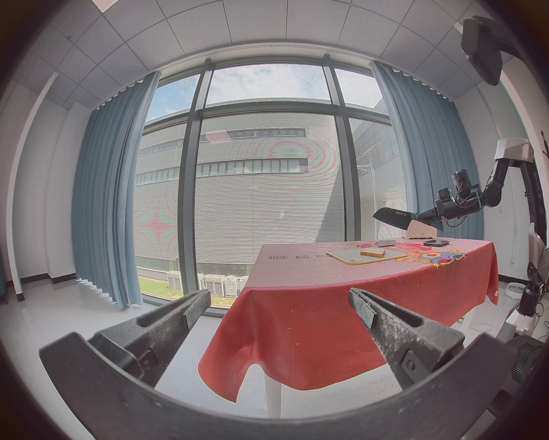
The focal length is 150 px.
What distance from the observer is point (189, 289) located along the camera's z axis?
1.129 metres

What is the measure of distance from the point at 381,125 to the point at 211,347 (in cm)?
211.1

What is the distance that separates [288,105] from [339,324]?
1653 mm

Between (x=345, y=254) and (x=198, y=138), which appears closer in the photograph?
(x=345, y=254)

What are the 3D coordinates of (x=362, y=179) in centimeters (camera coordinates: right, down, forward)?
(83.6, -38.1, 126.8)

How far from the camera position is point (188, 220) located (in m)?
1.214

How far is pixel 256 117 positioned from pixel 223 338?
1.631 metres

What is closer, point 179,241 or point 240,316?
point 240,316

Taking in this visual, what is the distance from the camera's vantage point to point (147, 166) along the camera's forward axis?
4.217 ft

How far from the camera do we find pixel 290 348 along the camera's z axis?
0.232 meters

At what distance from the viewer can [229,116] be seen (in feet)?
4.259

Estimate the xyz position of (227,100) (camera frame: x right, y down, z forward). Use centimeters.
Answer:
(-50.3, -127.2, 129.9)

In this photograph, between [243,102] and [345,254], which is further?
[243,102]

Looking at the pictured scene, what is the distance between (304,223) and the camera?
1.306 metres

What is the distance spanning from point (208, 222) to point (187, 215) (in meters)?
0.202

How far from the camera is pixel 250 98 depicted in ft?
4.241

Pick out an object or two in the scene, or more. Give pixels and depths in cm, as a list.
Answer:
- board (348, 257): 46.0 cm
- bread (373, 252): 45.4 cm

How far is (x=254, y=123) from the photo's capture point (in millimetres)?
1297
